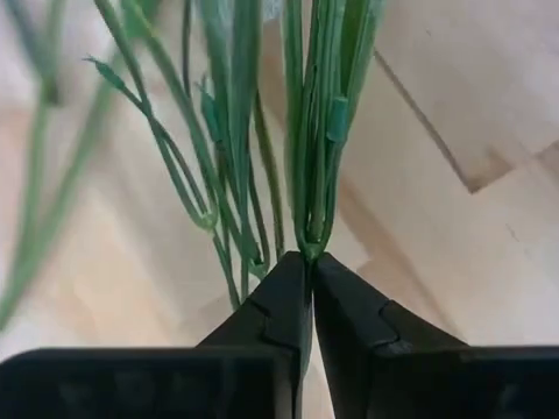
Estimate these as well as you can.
Give me the range from the camera to the spot at <423, 128>. Give it in centimetres. Round it. Use a full sentence.
Answer: The picture puts the spot at <423, 128> at a depth of 14 cm.
What's the depth to the spot at <430, 206>? Give it in centimetres. Round it. Use a full sentence.
Answer: The z-distance from the camera to the spot at <430, 206> is 15 cm.
I'd like to know which is nearer the camera: the spot at <331, 153> or the spot at <367, 353>. Use a full sentence.
Answer: Comparing the spot at <331, 153> with the spot at <367, 353>, the nearer to the camera is the spot at <367, 353>.
Based on this photo, what's the distance between the spot at <212, 282> and the spot at <423, 128>? Give it in centimetres. Round it. Use a full sentence.
Answer: The distance from the spot at <212, 282> to the spot at <423, 128> is 11 cm.
Which one is farther, camera-wise: the spot at <224, 176> or the spot at <446, 336>? Use a full sentence.
Answer: Of the spot at <224, 176> and the spot at <446, 336>, the camera is farther from the spot at <224, 176>.
Need depth of the spot at <212, 282> from the camera. Give it in centimetres. Round it. Use a full sentence.
Answer: From where the picture was taken, the spot at <212, 282> is about 17 cm away.
